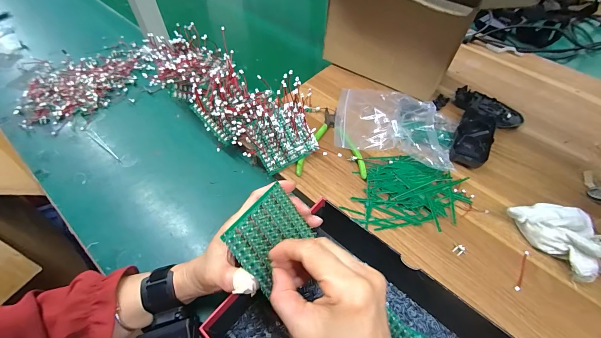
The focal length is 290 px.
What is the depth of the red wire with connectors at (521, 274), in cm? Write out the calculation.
Edge pixels: (526, 250), (516, 291)
Real span across the view ≈ 5.2 cm
Span in the image = sqrt((526 - 516)^2 + (291 - 250)^2) = 42 px
Distance = focal length * real span / span in the image = 290 * 5.2 / 42 = 35.9 cm
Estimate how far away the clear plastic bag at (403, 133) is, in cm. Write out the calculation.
Edge pixels: (335, 112), (453, 138)
Real span across the view ≈ 19.4 cm
Span in the image = sqrt((453 - 335)^2 + (138 - 112)^2) = 121 px
Distance = focal length * real span / span in the image = 290 * 19.4 / 121 = 46.5 cm
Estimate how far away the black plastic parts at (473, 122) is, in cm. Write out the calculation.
Edge pixels: (505, 104), (451, 160)
Real span across the view ≈ 13.3 cm
Span in the image = sqrt((505 - 451)^2 + (160 - 104)^2) = 78 px
Distance = focal length * real span / span in the image = 290 * 13.3 / 78 = 49.4 cm
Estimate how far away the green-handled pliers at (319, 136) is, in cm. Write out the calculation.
Edge pixels: (325, 108), (365, 179)
Real span across the view ≈ 13.1 cm
Span in the image = sqrt((365 - 325)^2 + (179 - 108)^2) = 81 px
Distance = focal length * real span / span in the image = 290 * 13.1 / 81 = 46.9 cm
